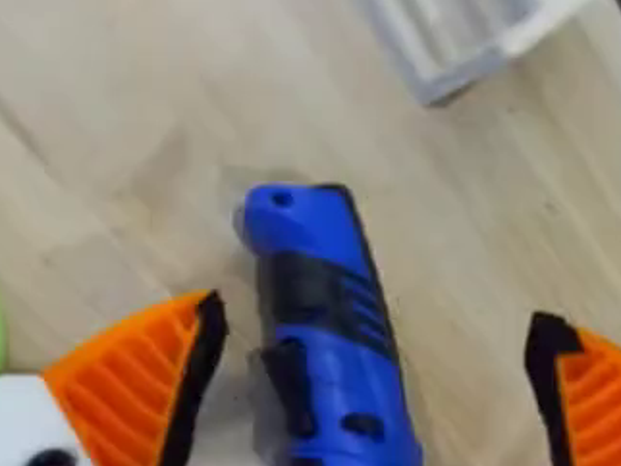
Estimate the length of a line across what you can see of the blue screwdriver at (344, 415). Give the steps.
Actual size ≈ 5.3 cm
Edges: (272, 428), (405, 405)
Apparent size = √((405 - 272)² + (428 - 405)²) = 135 px
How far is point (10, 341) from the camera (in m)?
0.221
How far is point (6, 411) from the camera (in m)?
0.161
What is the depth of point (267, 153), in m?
0.276
